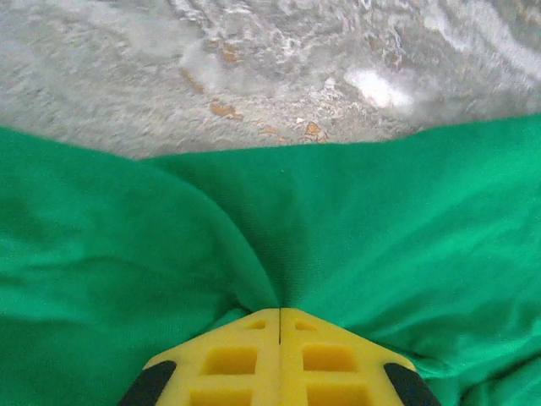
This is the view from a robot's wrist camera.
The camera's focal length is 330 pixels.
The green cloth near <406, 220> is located 0.064 m from the end effector's fingertips.
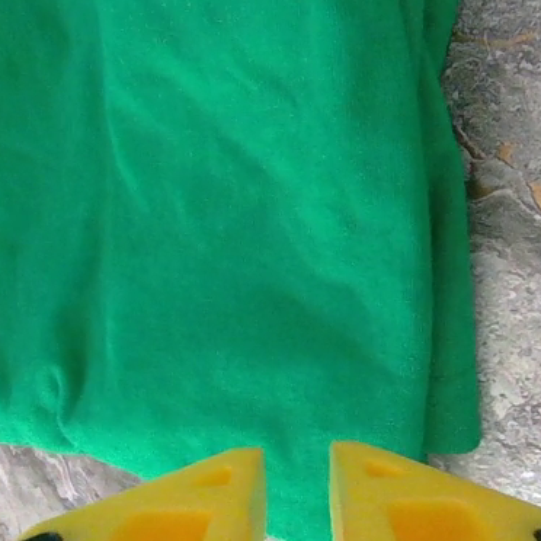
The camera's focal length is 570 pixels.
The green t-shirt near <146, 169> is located 0.106 m from the end effector's fingertips.
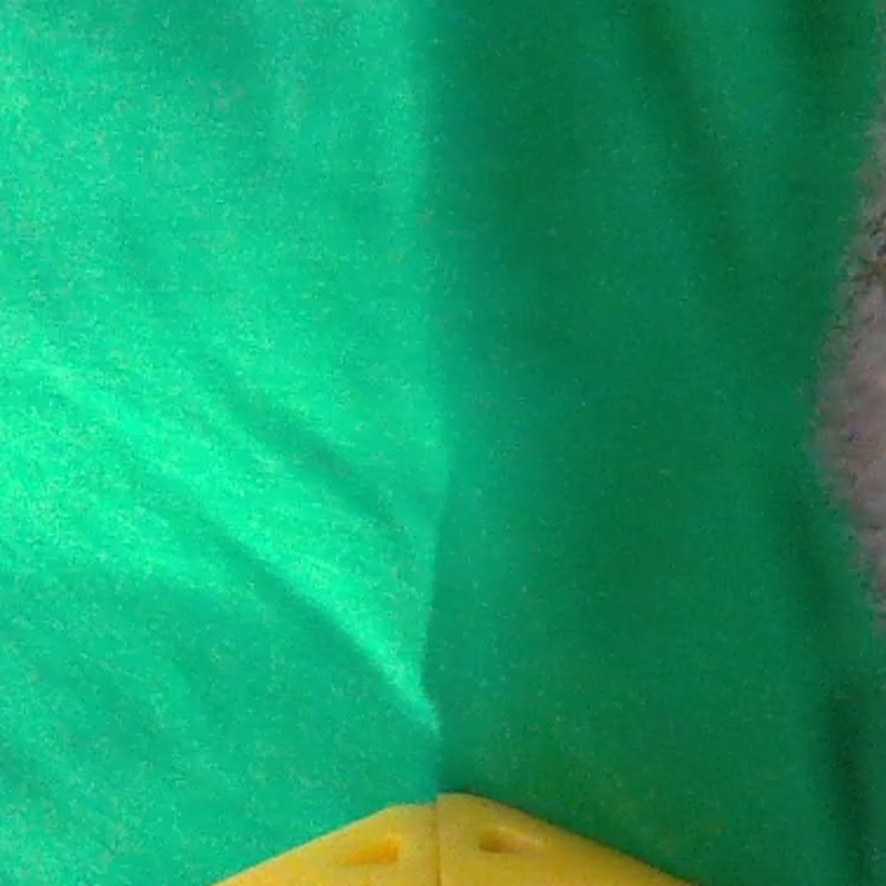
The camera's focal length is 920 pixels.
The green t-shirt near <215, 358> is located 0.060 m from the end effector's fingertips.
